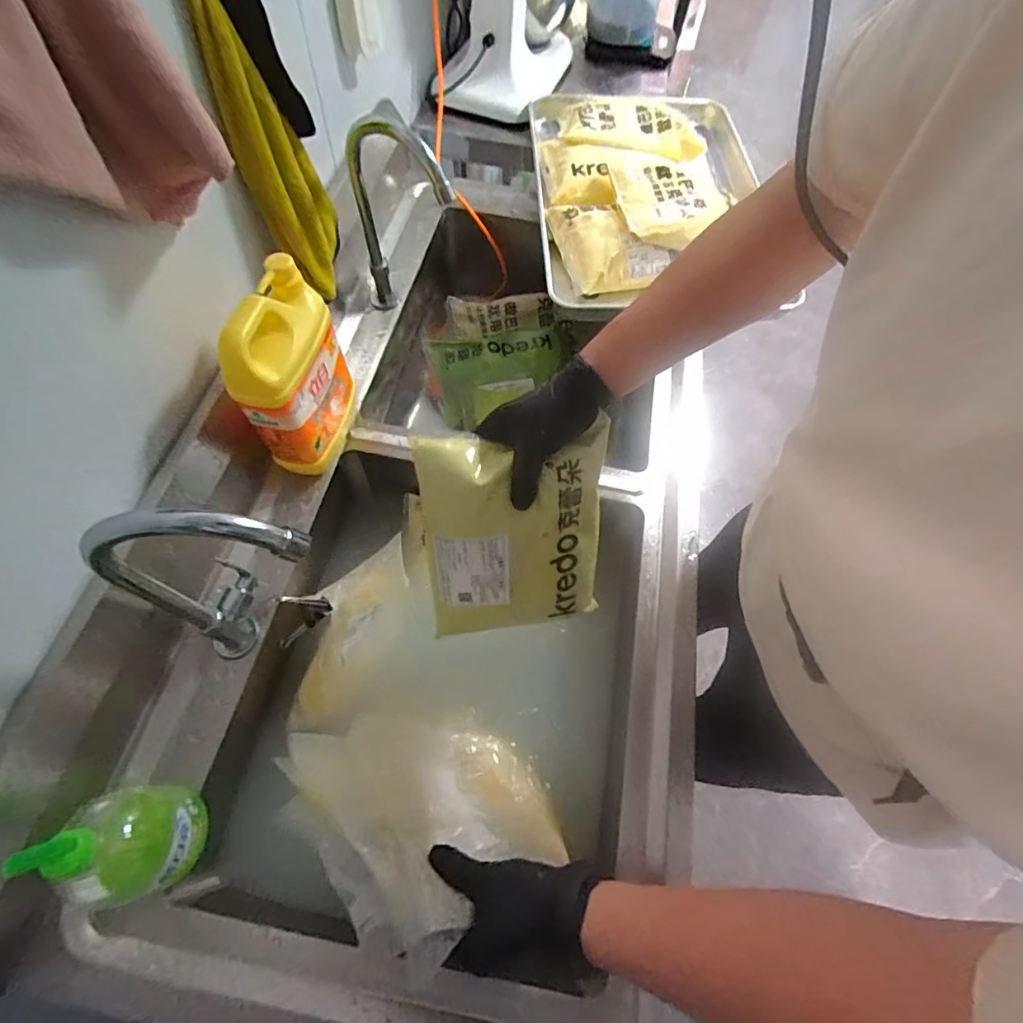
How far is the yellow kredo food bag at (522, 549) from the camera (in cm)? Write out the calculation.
Edge pixels: (474, 437), (474, 633)
True size ≈ 20.6 cm
Size in pixels = 633 - 437 = 196 px
Focal length ≈ 520 px
Depth = focal length * true size / size in pixels = 520 * 20.6 / 196 = 54.7 cm
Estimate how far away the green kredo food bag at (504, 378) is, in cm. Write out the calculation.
Edge pixels: (425, 357), (568, 357)
True size ≈ 25.8 cm
Size in pixels = 568 - 425 = 143 px
Depth = focal length * true size / size in pixels = 520 * 25.8 / 143 = 93.8 cm
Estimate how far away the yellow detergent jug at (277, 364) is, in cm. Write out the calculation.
Edge pixels: (240, 301), (342, 449)
True size ≈ 20.0 cm
Size in pixels = sqrt((342 - 240)^2 + (449 - 301)^2) = 180 px
Depth = focal length * true size / size in pixels = 520 * 20.0 / 180 = 57.8 cm
